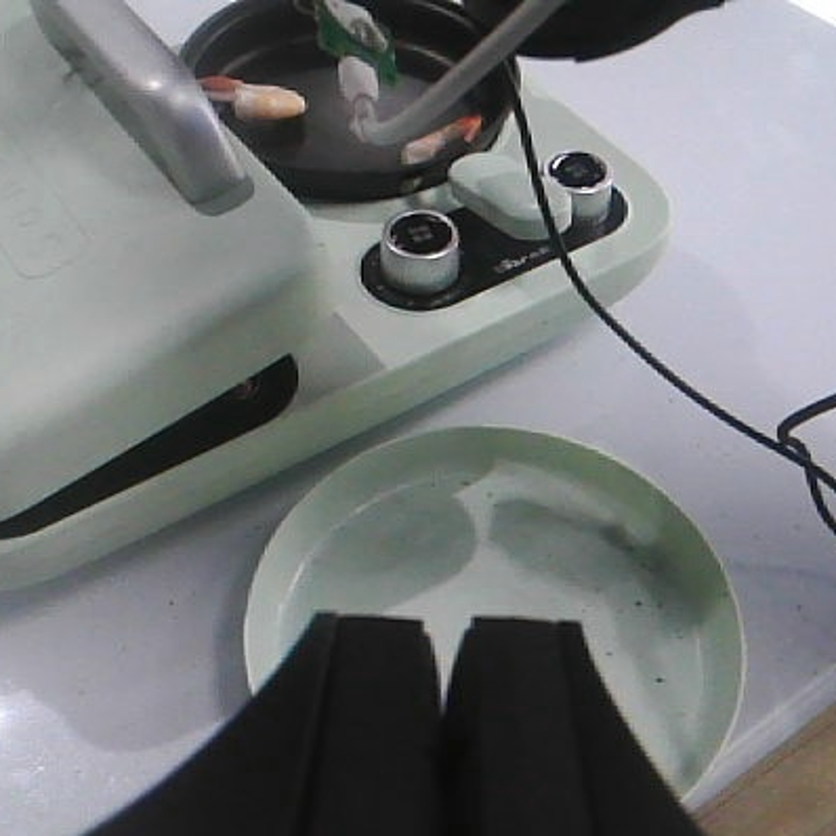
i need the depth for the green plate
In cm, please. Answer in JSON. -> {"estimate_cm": 42.5}
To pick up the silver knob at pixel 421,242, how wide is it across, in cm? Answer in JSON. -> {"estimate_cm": 3.2}
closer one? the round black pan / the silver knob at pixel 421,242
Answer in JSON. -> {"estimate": "silver knob"}
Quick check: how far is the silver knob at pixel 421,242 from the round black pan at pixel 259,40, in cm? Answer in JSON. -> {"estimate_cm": 19.1}
